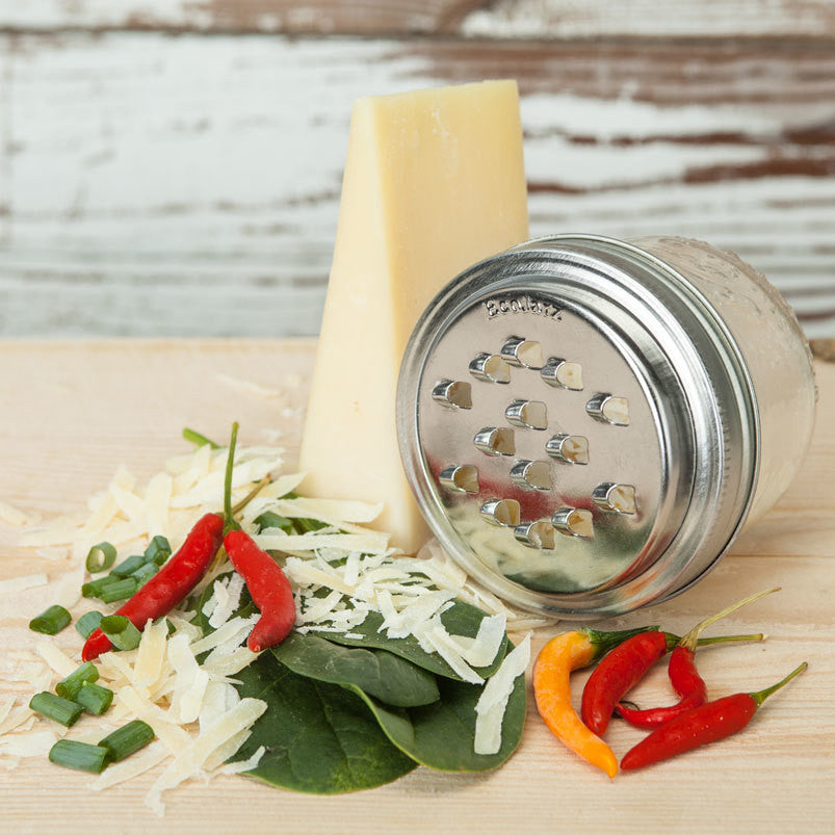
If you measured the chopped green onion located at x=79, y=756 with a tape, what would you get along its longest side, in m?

0.013 m

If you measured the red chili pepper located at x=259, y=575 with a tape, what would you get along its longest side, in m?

0.054 m

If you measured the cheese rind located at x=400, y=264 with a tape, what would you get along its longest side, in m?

0.115 m

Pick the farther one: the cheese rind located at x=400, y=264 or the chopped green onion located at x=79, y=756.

the cheese rind

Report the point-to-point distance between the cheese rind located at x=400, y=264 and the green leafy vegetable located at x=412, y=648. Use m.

0.103 m

